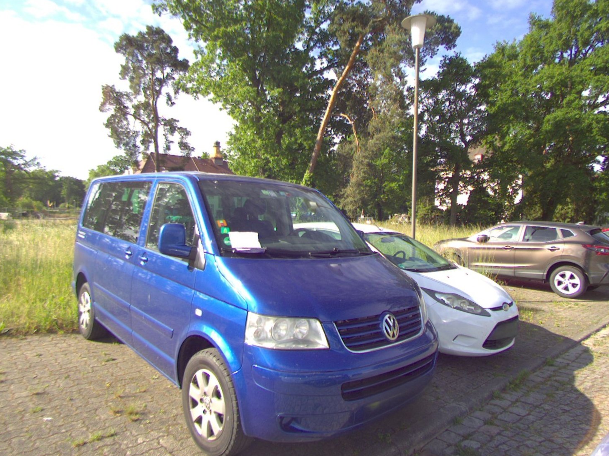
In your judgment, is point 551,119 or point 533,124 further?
point 533,124

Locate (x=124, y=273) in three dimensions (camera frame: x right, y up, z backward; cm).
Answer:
(-173, -42, -392)

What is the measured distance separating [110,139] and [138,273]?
45.7 metres

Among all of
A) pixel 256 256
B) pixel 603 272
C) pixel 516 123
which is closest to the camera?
pixel 256 256

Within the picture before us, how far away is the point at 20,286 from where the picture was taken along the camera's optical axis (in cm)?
554

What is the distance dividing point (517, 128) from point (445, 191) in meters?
11.1

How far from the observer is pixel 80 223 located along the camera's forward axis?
17.6ft

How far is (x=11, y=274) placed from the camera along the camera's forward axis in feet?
21.5

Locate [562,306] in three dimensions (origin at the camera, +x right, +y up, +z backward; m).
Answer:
(4.93, -1.44, -8.10)

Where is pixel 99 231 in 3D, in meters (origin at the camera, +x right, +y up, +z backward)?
(-2.34, -0.03, -4.67)

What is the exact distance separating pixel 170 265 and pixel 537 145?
50769 mm

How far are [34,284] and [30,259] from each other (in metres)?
0.52

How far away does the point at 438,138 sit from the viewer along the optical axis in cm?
3711

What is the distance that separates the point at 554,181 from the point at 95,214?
4725cm

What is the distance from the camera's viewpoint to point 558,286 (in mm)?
9253

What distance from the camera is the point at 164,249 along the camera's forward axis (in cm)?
289

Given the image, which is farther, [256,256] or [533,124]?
[533,124]

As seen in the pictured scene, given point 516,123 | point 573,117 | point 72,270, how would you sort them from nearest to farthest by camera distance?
1. point 72,270
2. point 573,117
3. point 516,123

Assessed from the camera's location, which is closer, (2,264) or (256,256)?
(256,256)

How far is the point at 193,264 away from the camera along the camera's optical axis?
296 centimetres

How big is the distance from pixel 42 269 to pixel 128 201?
10.5 feet

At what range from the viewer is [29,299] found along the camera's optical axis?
18.8 feet

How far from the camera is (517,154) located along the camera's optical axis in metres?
37.5
